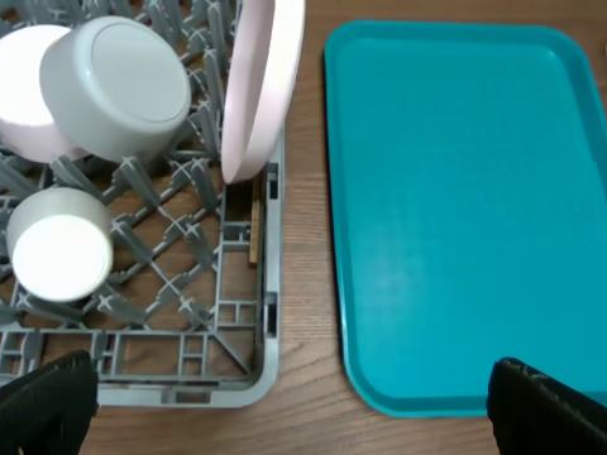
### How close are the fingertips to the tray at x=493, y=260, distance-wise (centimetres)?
approx 35.4 cm

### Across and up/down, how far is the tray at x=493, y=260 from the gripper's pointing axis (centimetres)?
The gripper should go 19.1 cm to the right and 12.8 cm down.

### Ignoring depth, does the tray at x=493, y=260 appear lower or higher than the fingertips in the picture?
The tray at x=493, y=260 is higher in the picture.

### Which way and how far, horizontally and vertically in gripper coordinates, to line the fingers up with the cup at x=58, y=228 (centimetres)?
To center the cup at x=58, y=228 on the tool axis, the gripper moves 14.6 cm to the left and 3.9 cm down.

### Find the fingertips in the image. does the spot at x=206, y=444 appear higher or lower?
In the image, the spot at x=206, y=444 appears lower than the fingertips.

